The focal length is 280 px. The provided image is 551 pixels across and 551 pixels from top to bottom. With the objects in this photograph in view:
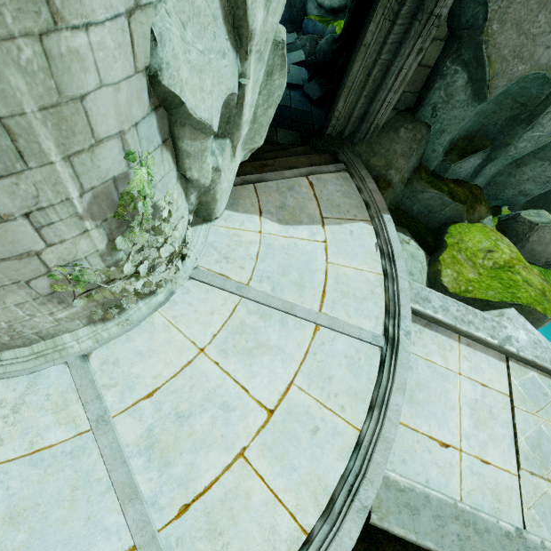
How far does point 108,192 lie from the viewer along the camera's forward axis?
2.74 metres

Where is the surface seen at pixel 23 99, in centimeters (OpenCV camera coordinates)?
(-157, -110, 176)

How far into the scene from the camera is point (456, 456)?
15.2ft

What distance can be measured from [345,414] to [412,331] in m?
2.26

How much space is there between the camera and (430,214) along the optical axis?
803 cm

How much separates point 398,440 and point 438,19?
7459mm

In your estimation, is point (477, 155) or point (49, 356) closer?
point (49, 356)

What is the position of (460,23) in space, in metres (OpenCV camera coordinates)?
(3.42, -4.65, 5.26)

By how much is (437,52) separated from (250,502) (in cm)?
866

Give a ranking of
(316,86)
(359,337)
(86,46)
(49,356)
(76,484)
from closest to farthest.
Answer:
(86,46) < (76,484) < (49,356) < (359,337) < (316,86)

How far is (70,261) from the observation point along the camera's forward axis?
2.98 metres

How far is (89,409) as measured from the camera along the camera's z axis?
12.2 feet

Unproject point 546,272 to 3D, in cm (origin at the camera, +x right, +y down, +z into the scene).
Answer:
(802, -9, 851)

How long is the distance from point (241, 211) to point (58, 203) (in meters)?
3.88

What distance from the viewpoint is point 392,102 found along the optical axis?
656 cm

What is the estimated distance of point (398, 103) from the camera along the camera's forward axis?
673cm

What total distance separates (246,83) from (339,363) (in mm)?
4353

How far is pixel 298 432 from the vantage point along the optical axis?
4.20 meters

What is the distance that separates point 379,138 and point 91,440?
836 centimetres

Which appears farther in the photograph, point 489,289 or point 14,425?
point 489,289

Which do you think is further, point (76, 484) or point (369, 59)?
point (369, 59)

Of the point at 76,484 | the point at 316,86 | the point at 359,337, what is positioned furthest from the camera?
the point at 316,86

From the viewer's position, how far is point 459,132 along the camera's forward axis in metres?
7.19
